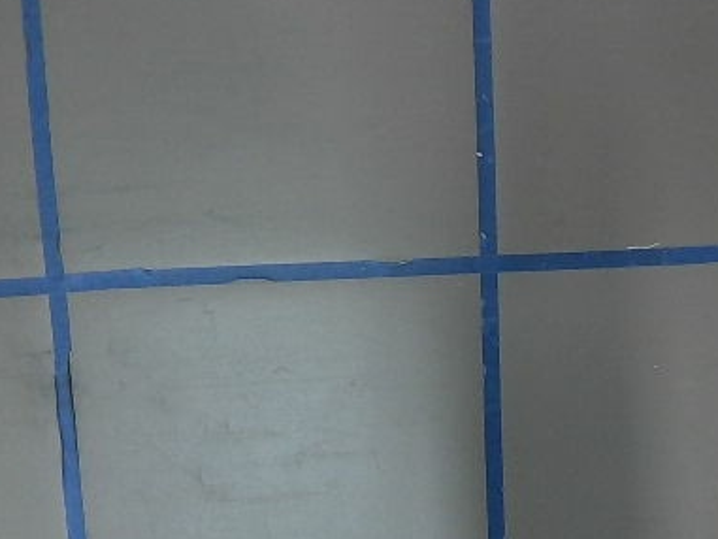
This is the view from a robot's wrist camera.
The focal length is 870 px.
distance from camera to the bare table at (283, 97)? approx. 48.1 centimeters
distance from camera to the surface at (336, 530)? approx. 49.9 centimeters
distance from camera to the surface at (566, 255)? approx. 48.0 centimeters
distance from camera to the surface at (313, 477)? approx. 49.7 centimeters
distance from camera to the surface at (4, 25)? approx. 48.6 centimeters
